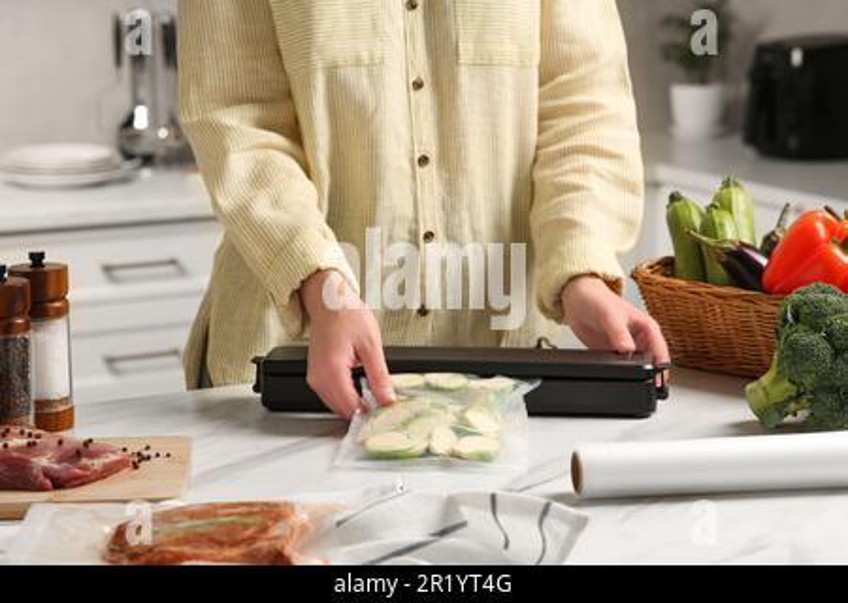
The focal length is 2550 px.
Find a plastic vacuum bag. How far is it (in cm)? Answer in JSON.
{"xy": [140, 524], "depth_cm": 200.7}
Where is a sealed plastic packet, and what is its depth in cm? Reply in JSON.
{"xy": [441, 424], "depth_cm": 223.4}
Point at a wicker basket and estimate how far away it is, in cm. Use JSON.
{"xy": [709, 321], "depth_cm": 248.2}
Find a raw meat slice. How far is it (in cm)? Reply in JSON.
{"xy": [212, 536], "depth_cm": 199.2}
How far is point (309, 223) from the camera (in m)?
2.42
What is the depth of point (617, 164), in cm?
259.4
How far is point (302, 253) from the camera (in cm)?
238.6
